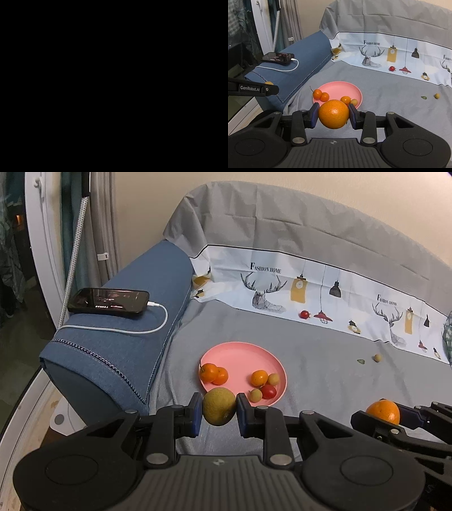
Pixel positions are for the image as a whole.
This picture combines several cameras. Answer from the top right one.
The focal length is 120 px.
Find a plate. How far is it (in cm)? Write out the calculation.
Location: (339, 88)
Edges: (321, 85), (362, 98)
Size in the image = √((362 - 321)² + (98 - 85)²) = 43 px
Actual size ≈ 18.9 cm
Depth = focal length · actual size / size in the image = 120 · 18.9 / 43 = 52.7 cm
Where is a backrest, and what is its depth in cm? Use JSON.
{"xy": [391, 23], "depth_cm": 65.2}
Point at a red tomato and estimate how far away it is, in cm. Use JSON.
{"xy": [392, 68], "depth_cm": 63.1}
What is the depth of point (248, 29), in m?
1.326
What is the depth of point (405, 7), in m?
0.580
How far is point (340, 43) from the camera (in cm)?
80.0
